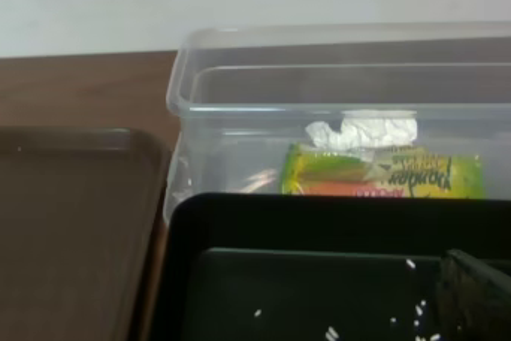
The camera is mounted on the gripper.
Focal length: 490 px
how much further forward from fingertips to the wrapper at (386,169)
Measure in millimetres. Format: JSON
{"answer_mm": 208}
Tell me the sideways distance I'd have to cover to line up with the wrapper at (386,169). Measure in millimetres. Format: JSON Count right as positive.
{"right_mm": 132}
